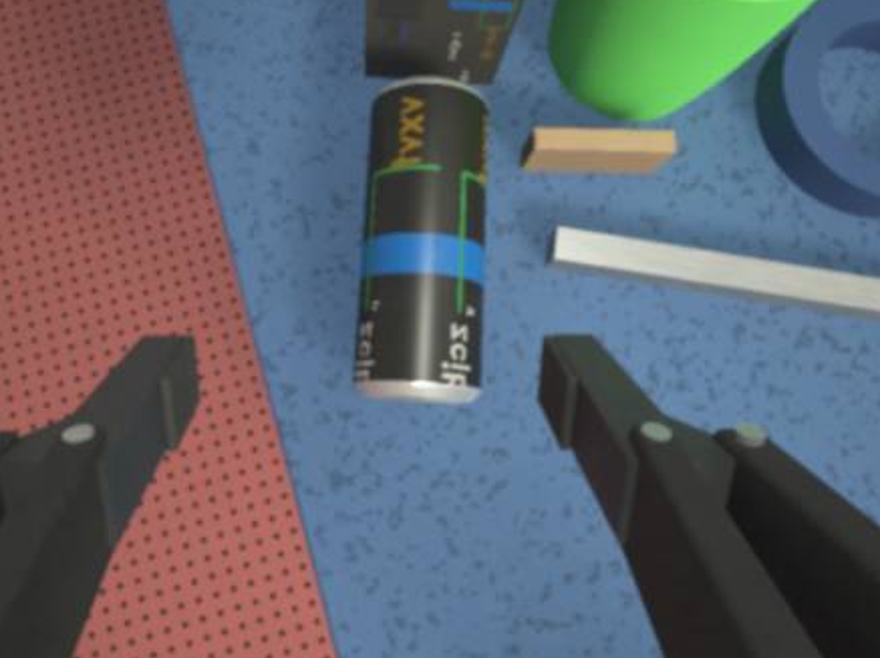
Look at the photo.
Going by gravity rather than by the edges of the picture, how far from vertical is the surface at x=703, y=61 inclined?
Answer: 3°
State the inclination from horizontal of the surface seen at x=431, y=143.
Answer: 1°
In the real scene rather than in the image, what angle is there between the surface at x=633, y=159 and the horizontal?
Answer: 89°
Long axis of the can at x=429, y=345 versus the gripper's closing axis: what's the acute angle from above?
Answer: 87°
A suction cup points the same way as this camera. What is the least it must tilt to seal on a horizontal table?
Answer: 11°
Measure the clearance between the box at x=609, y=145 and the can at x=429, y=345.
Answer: 2 centimetres
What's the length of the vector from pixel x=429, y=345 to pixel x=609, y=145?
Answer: 13 centimetres
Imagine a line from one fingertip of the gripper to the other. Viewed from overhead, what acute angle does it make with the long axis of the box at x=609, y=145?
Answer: 1°
